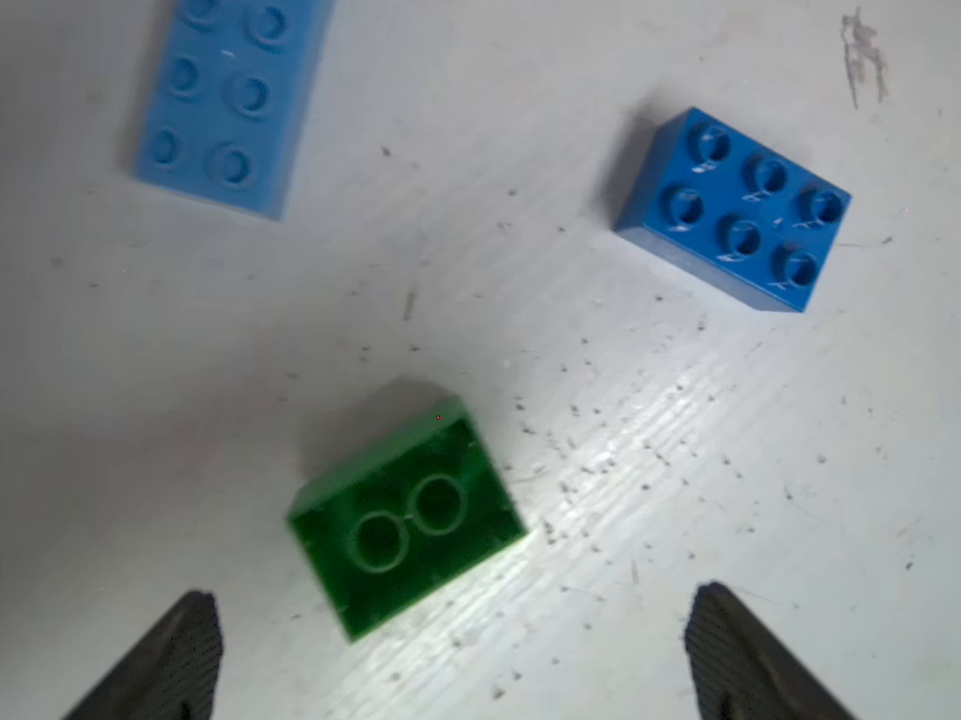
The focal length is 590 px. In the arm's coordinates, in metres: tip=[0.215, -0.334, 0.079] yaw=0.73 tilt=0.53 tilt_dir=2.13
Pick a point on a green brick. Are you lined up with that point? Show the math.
Green brick: pixel (410, 512)
Spot straight below the gripper: (426, 518)
Offset right in the image ≈ -0.004 m
Offset up in the image ≈ 0.001 m
Image right, in the arm's axes = (cos(yaw), sin(yaw)) = (cos(0.73), sin(0.73)) = (0.745, 0.667)
Image up, in the arm's axes = (-sin(yaw), cos(yaw)) = (-0.667, 0.745)
Move = offset right * image right + offset up * image up = -0.004 * (0.745, 0.667) + 0.001 * (-0.667, 0.745) = (-0.004, -0.002) m
Goal = tip + move = (0.215, -0.334) + (-0.004, -0.002) = (0.211, -0.336) m
Length of the move = sqrt((-0.004)^2 + (-0.002)^2) = 0.004 m
Lined up (within 0.02 m)? 0.004 < 0.02, so yes
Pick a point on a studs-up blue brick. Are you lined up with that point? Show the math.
Studs-up blue brick: pixel (730, 210)
Spot straight below the gripper: (426, 518)
Offset right in the image ≈ 0.076 m
Offset up in the image ≈ 0.069 m
Image right, in the arm's axes = (cos(yaw), sin(yaw)) = (cos(0.73), sin(0.73)) = (0.745, 0.667)
Image up, in the arm's axes = (-sin(yaw), cos(yaw)) = (-0.667, 0.745)
Move = offset right * image right + offset up * image up = 0.076 * (0.745, 0.667) + 0.069 * (-0.667, 0.745) = (0.011, 0.102) m
Goal = tip + move = (0.215, -0.334) + (0.011, 0.102) = (0.226, -0.232) m
Length of the move = sqrt(0.011^2 + 0.102^2) = 0.103 m
Lined up (within 0.02 m)? 0.103 >= 0.02, so no
